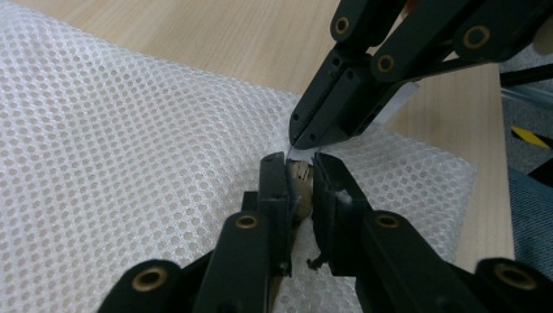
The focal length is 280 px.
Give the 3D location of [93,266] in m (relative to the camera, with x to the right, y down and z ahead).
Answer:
(-0.063, 0.038, 0.096)

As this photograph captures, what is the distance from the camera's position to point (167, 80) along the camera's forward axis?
0.431 feet

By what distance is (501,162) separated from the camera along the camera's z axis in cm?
14.4

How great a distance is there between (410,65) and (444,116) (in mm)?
92

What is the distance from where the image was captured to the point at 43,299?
0.294 ft

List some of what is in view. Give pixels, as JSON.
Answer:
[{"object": "white mesh cloth", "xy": [129, 142]}]

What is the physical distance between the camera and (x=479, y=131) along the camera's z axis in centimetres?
15.2

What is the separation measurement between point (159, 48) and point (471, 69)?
18.3 cm

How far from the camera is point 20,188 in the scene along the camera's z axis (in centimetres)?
10.3

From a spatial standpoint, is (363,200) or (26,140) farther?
(26,140)

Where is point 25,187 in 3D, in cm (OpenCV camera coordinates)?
(-9.3, 1.1, 10.4)

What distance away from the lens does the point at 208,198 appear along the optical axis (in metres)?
0.108

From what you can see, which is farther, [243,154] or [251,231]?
[243,154]

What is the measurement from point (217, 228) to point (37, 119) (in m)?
0.088

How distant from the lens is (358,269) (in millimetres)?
71

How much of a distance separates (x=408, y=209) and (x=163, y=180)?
0.099 meters

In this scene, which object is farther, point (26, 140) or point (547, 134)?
point (547, 134)

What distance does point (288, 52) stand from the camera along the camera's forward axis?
0.158m
